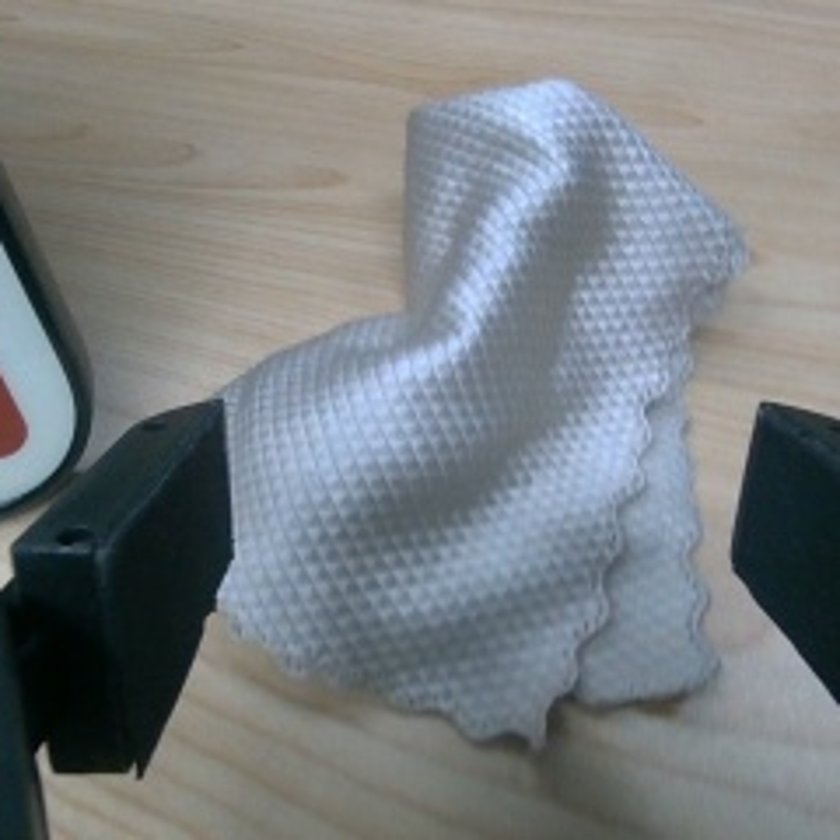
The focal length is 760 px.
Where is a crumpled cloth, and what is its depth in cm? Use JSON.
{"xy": [491, 421], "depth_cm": 14.3}
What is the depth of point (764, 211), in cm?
20.6
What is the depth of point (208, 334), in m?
0.19
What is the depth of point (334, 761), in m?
0.13
